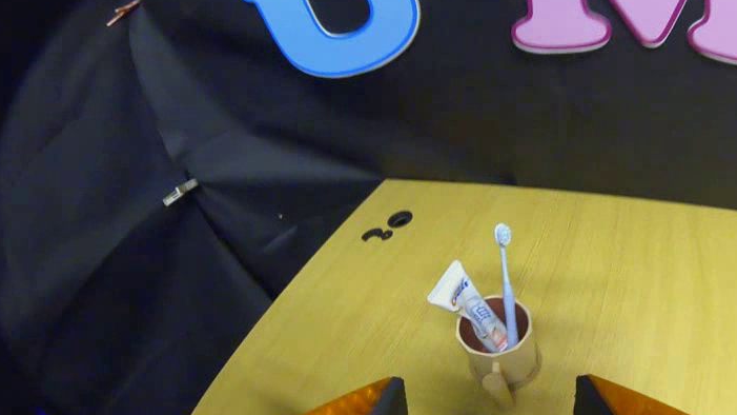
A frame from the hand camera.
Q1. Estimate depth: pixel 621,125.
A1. 35.4 centimetres

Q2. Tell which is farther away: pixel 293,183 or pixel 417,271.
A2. Pixel 293,183

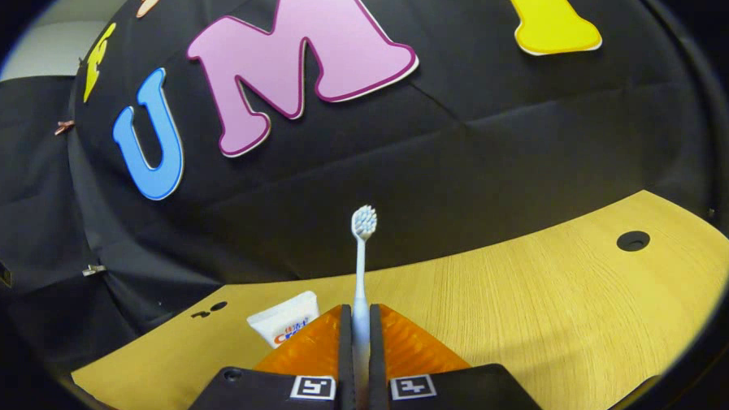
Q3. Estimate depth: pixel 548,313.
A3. 19.0 centimetres

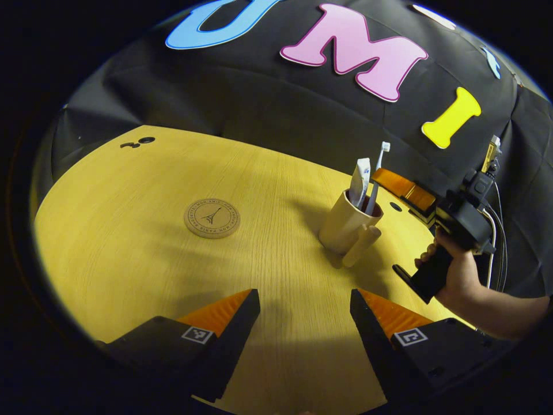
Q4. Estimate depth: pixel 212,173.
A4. 38.7 centimetres

